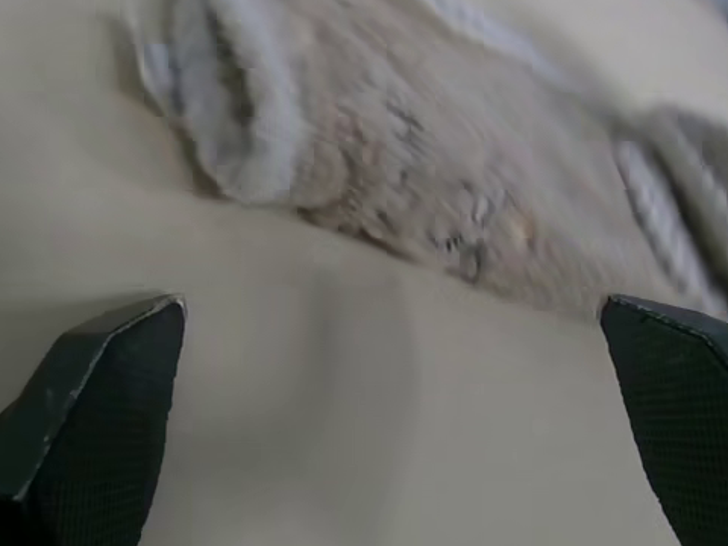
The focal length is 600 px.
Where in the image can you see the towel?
(384,156)

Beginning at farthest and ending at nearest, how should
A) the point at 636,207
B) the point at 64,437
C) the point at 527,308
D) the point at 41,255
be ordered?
the point at 636,207 > the point at 527,308 > the point at 41,255 > the point at 64,437

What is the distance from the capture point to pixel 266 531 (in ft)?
0.310

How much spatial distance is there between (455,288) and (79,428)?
9.9 cm

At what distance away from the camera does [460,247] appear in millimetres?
148

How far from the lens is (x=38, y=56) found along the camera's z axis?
0.104 m

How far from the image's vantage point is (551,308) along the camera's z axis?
163 mm

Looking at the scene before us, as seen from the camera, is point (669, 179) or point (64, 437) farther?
point (669, 179)

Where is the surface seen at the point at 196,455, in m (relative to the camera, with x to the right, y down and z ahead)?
(-0.026, 0.029, 0.092)

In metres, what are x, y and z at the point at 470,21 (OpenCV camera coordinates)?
(0.036, -0.085, 0.203)

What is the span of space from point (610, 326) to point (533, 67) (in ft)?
0.500

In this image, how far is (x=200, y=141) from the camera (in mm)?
115

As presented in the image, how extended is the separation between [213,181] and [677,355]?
84mm

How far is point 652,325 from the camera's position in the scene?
0.087 meters

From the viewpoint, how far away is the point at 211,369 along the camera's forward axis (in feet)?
0.329

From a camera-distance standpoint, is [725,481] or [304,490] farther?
[304,490]

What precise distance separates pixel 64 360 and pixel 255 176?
59 millimetres

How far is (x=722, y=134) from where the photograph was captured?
0.759ft
